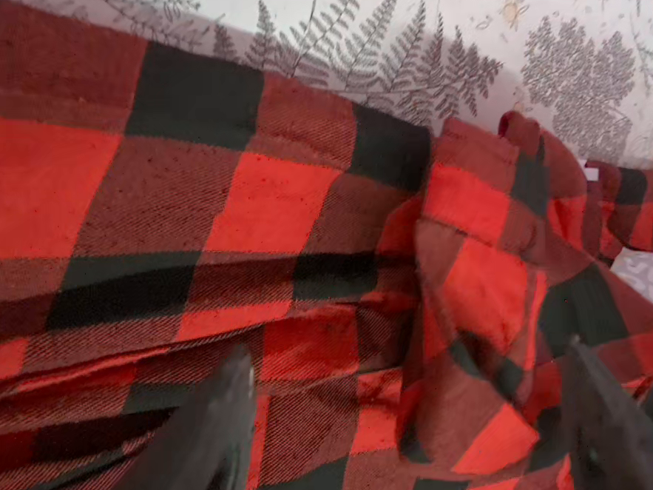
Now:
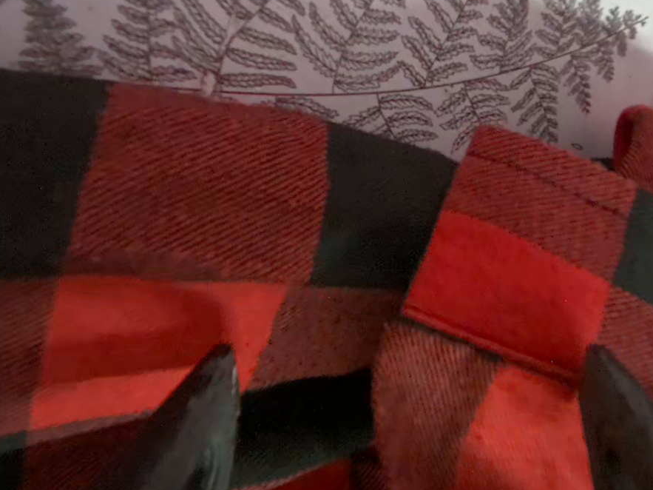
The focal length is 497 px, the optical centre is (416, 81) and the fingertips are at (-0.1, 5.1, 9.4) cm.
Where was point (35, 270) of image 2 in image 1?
[236, 148]
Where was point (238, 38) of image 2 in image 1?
[303, 58]
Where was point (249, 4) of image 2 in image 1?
[309, 41]
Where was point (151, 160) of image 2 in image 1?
[279, 102]
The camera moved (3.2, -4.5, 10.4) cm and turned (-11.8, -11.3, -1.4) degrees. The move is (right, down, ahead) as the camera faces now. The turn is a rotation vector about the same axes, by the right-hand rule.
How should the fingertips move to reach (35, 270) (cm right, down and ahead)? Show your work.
Match in image 1: (236, 148)
Lens distortion: small
Corrected for the turn = (236, 148) rotated by (11.8, 11.3, 1.4) degrees = (341, 41)
Disparity in x = 341 - 35 = 306 px
Pixels from centre = 341 - 416 = -75 px
Depth = (focal length * move right - pixels from centre * move ahead) / disparity = (497 * 3.2 - (-75) * 10.4) / 306 = (1590.4 - (-780)) / 306 = 2370.4 / 306 = 7.7 cm
Right of the camera ~ -5.9 cm
Down from the camera ~ 2.7 cm
Offset = (right, down, depth) - fingertips = (-5.9, 2.7, 7.7) - (-0.1, 5.1, 9.4) = (-5.8, -2.4, -1.7) cm
Is that point where the fingertips would close? no
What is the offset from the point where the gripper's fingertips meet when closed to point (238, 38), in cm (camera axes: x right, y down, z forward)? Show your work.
Match in image 1: (303, 58)
Lens distortion: small
Corrected for the turn = (303, 58) rotated by (11.8, 11.3, 1.4) degrees = (403, -47)
Disparity in x = 403 - 238 = 165 px
Pixels from centre = 403 - 416 = -13 px
Depth = (focal length * move right - pixels from centre * move ahead) / disparity = (497 * 3.2 - (-13) * 10.4) / 165 = (1590.4 - (-135.2)) / 165 = 1725.6 / 165 = 10.5 cm
Right of the camera = (x - centre x) * depth / focal length = (238 - 416) * 10.5 / 497 = -3.8 cm
Down from the camera = (y - centre y) * depth / focal length = (38 - 81) * 10.5 / 497 = -0.9 cm
Offset = (right, down, depth) - fingertips = (-3.8, -0.9, 10.5) - (-0.1, 5.1, 9.4) = (-3.7, -6.0, 1.1) cm
Is that point where the fingertips would close? no
